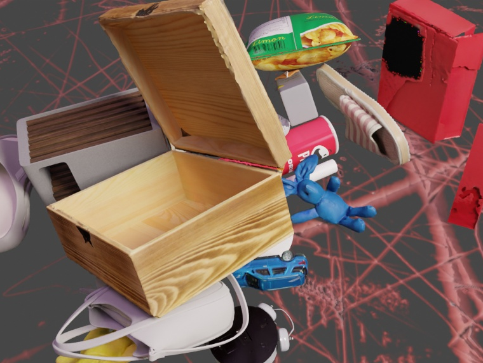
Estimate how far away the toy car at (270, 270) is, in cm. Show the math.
Edges: (234, 277), (307, 262)
True span across the view ≈ 11.0 cm
Span in the image = √((307 - 234)² + (277 - 262)²) = 75 px
Focal length ≈ 580 px
Depth = focal length · true span / span in the image = 580 · 11.0 / 75 = 85.1 cm
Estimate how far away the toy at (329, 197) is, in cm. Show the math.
Edges: (295, 169), (362, 232)
True span across the view ≈ 14.4 cm
Span in the image = √((362 - 295)² + (232 - 169)²) = 92 px
Depth = focal length · true span / span in the image = 580 · 14.4 / 92 = 90.8 cm
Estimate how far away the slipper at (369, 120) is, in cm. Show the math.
Edges: (318, 82), (410, 152)
True span across the view ≈ 19.6 cm
Span in the image = √((410 - 318)² + (152 - 82)²) = 116 px
Depth = focal length · true span / span in the image = 580 · 19.6 / 116 = 98.0 cm
